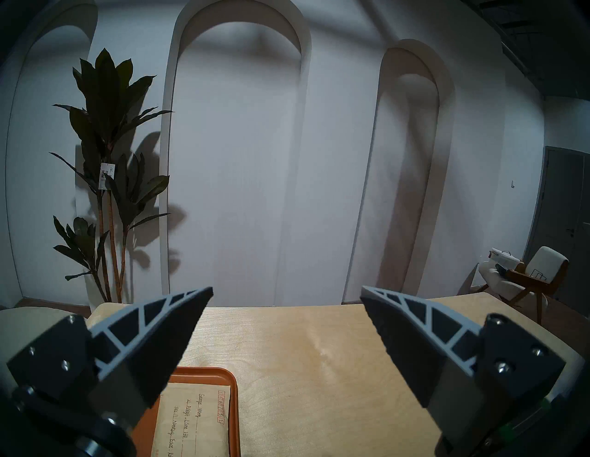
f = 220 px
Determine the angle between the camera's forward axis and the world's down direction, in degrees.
75°
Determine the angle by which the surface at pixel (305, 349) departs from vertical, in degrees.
90°
